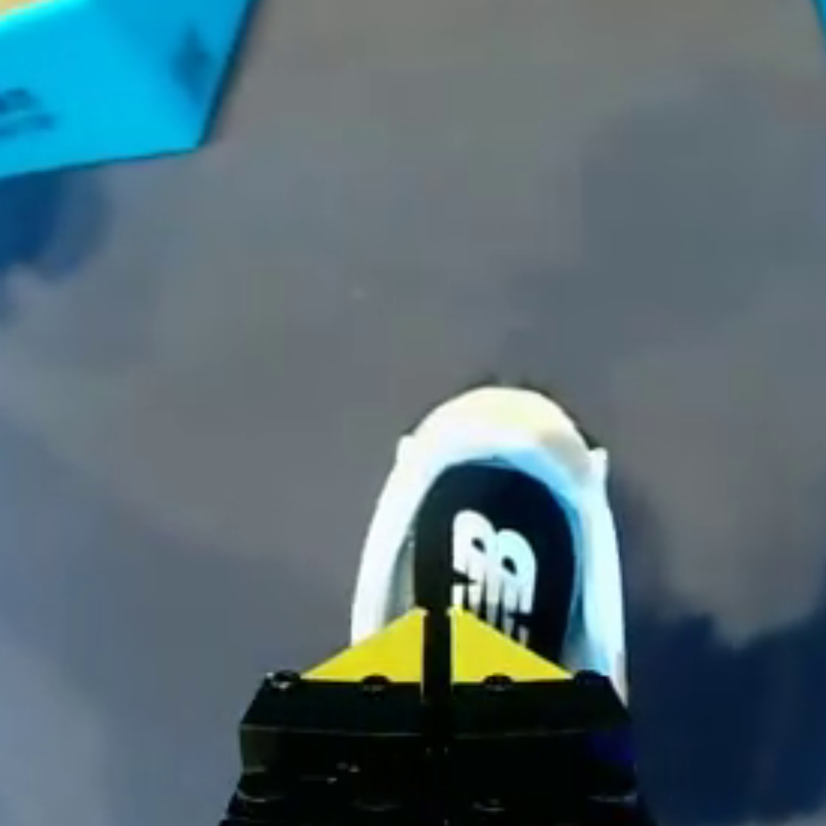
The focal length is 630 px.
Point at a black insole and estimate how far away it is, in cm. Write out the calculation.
Position in the image: (494, 551)
Edge pixels: (419, 518), (575, 582)
Apparent span = √((575 - 419)² + (582 - 518)²) = 169 px
True span ≈ 5.4 cm
Distance from the camera = focal length × true span / apparent span = 630 × 5.4 / 169 = 20.1 cm
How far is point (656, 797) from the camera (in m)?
0.24
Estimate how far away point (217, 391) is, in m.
0.31
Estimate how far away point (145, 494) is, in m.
0.31
